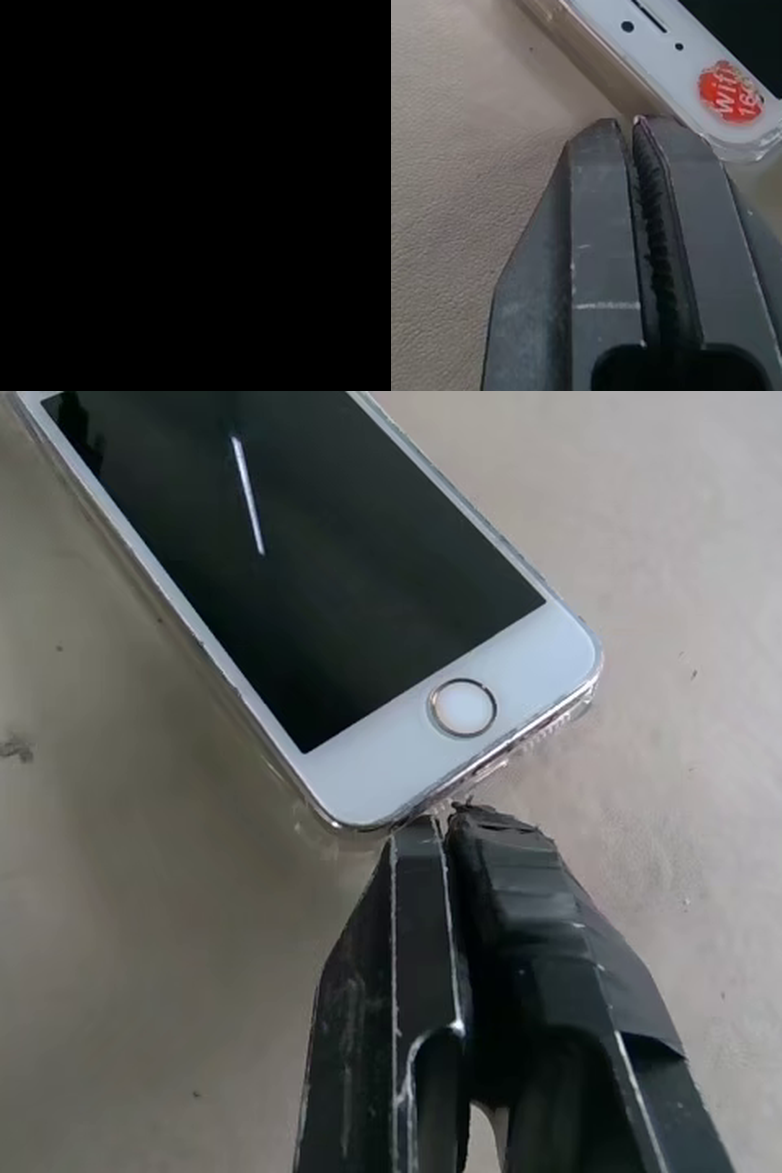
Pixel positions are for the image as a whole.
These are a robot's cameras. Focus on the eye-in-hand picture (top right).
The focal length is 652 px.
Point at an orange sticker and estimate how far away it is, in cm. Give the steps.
Pixel: (728, 91)
Edge pixels: (704, 70), (753, 119)
Apparent span = √((753 − 704)² + (119 − 70)²) = 69 px
Real span ≈ 1.1 cm
Depth = focal length × real span / apparent span = 652 × 1.1 / 69 = 10.4 cm
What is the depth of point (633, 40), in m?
0.107
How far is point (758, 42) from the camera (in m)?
0.112
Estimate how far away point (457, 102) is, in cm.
10.3
